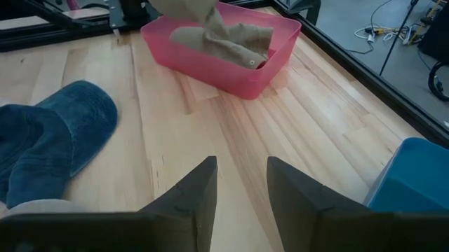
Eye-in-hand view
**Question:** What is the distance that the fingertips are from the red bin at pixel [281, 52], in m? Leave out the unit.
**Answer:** 0.324

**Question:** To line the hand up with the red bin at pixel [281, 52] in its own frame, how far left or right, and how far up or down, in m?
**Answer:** 0.086 to the right, 0.040 up

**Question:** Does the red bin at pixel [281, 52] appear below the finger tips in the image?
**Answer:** no

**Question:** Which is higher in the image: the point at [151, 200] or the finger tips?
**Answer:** the finger tips

